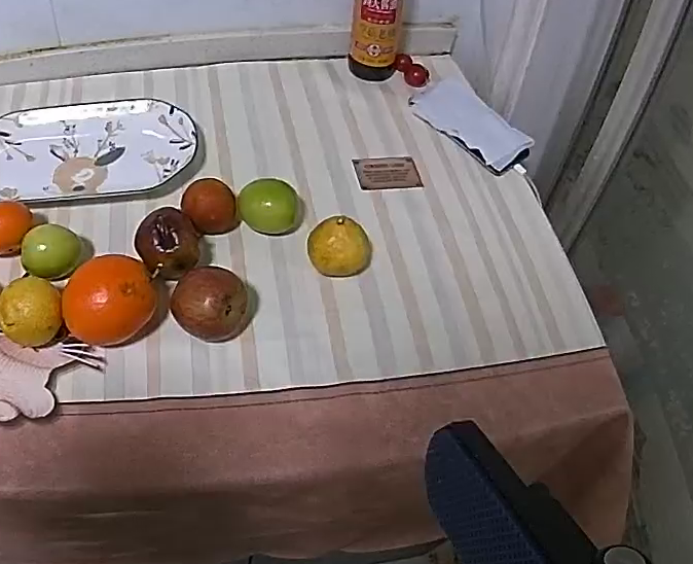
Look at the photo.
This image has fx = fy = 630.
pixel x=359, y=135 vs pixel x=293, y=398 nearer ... Pixel x=293, y=398.
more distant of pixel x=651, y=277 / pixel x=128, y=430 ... Pixel x=651, y=277.
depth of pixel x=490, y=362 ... 59.9 centimeters.
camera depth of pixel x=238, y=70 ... 80.7 centimeters.
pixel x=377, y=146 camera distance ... 75.1 centimeters.
